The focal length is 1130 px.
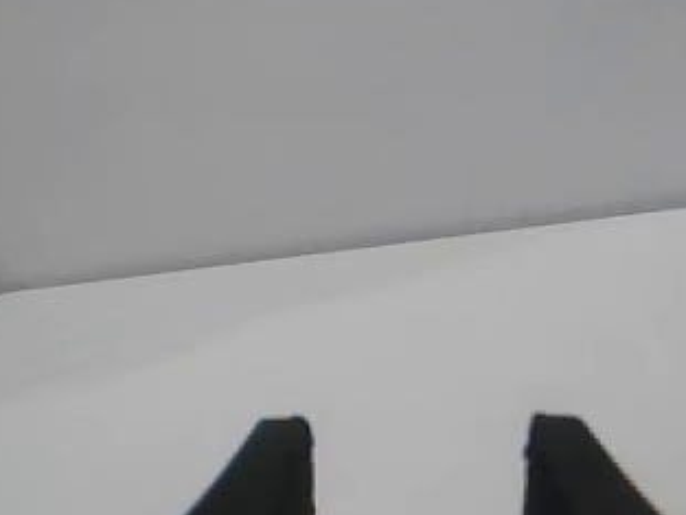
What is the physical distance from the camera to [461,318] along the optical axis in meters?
0.565

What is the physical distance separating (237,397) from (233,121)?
5.86 inches

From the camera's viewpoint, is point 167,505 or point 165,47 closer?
point 167,505

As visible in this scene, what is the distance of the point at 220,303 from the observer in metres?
0.607

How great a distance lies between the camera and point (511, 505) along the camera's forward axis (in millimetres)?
456

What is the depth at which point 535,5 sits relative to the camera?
0.558 metres

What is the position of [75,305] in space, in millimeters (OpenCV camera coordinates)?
(-144, 26, 626)

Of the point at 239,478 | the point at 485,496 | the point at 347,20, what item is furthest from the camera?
the point at 347,20

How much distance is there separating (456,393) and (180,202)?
0.653 ft

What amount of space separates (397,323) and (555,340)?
0.081 meters

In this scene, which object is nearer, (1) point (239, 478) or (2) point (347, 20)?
(1) point (239, 478)

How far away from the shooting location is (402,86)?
584 millimetres

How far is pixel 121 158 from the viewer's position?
610 millimetres

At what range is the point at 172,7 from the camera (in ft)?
1.844

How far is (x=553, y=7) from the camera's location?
559 mm

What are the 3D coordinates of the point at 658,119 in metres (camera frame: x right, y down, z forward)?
(0.168, -0.074, 0.593)

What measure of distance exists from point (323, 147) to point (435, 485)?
0.209 metres

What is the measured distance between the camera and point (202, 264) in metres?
0.647

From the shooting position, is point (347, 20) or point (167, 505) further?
point (347, 20)

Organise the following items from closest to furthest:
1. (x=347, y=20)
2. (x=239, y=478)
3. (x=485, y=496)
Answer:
(x=239, y=478)
(x=485, y=496)
(x=347, y=20)

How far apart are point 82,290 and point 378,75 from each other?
0.204 metres

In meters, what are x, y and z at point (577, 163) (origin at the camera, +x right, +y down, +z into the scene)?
(0.128, -0.051, 0.609)

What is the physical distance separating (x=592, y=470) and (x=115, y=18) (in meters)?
0.500
